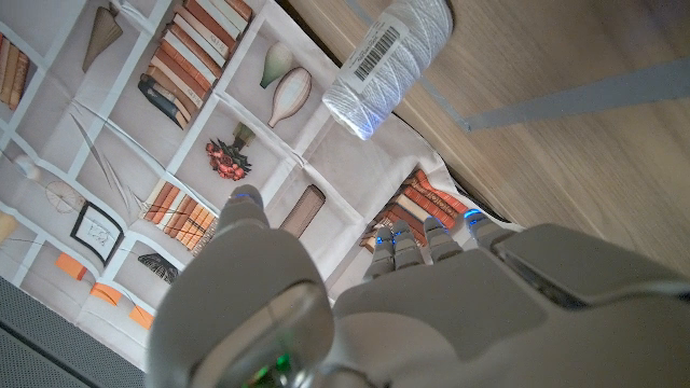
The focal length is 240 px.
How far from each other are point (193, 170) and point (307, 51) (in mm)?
331

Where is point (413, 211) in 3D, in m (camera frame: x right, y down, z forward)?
(0.141, 0.011, 0.502)

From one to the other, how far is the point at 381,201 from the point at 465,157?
175 millimetres

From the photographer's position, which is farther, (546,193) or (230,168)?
(230,168)

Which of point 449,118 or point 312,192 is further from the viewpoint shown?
point 312,192

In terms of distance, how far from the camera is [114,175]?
518 mm

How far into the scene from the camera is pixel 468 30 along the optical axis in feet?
0.550

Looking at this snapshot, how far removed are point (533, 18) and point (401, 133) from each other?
1.052ft

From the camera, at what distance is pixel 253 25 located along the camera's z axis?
1.448ft

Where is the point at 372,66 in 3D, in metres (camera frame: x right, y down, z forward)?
(0.018, -0.090, 0.167)

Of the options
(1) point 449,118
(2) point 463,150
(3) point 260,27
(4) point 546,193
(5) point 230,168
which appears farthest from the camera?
(5) point 230,168

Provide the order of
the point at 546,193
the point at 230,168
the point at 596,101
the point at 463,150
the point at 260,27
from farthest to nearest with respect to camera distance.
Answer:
the point at 230,168, the point at 260,27, the point at 463,150, the point at 546,193, the point at 596,101

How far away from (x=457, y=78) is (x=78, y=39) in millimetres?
718

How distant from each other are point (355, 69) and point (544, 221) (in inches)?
12.52

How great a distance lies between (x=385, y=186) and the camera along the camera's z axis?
0.482 metres

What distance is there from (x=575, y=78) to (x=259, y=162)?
49.5 cm

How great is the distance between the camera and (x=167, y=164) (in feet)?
1.667

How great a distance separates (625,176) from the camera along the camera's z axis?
0.525 feet

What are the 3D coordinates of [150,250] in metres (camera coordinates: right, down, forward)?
(-0.453, 0.095, 0.553)

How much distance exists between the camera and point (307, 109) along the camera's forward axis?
496 millimetres

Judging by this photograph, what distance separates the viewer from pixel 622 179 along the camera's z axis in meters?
0.164

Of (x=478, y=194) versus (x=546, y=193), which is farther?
(x=478, y=194)

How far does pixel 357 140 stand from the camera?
0.485 meters
